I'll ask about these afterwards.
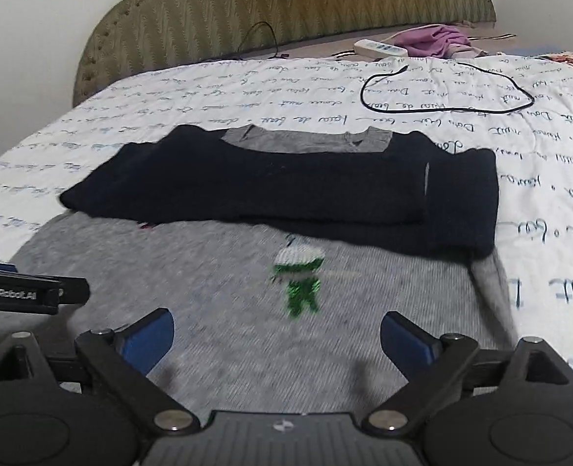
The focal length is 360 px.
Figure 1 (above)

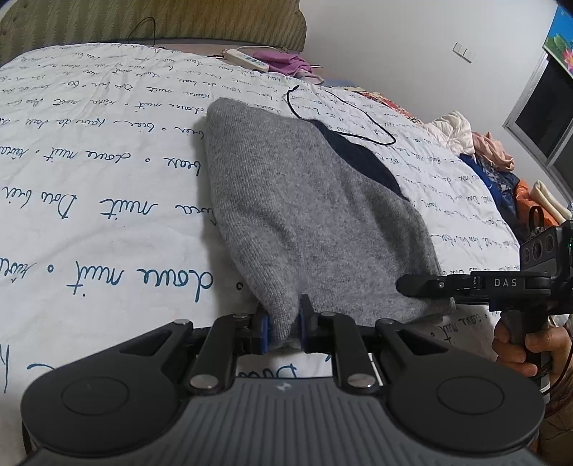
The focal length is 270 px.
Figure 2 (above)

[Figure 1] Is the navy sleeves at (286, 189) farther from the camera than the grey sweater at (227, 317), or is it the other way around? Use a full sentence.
For the navy sleeves at (286, 189) versus the grey sweater at (227, 317), the deeper object is the navy sleeves.
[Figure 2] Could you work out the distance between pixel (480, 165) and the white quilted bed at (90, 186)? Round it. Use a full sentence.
A string stretched from pixel (480, 165) to the white quilted bed at (90, 186) would measure 118 cm.
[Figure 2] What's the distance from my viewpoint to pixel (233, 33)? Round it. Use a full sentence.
Relative to the camera, pixel (233, 33) sits at a depth of 112 cm.
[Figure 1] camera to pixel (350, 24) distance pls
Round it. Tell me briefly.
The camera is separated from pixel (350, 24) by 129 cm.
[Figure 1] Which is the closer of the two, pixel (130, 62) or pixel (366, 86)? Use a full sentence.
Of pixel (130, 62) and pixel (366, 86), the one in front from the camera's view is pixel (366, 86).
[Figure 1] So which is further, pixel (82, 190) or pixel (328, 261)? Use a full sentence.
Out of pixel (82, 190) and pixel (328, 261), the one further from the camera is pixel (82, 190).
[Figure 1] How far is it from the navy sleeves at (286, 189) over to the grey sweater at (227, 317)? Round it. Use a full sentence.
The segment joining the navy sleeves at (286, 189) and the grey sweater at (227, 317) has a length of 13 cm.
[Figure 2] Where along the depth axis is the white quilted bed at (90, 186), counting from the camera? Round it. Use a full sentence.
Along the camera's viewing axis, the white quilted bed at (90, 186) is 17 cm out.
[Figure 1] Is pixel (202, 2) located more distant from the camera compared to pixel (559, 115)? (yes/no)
Yes
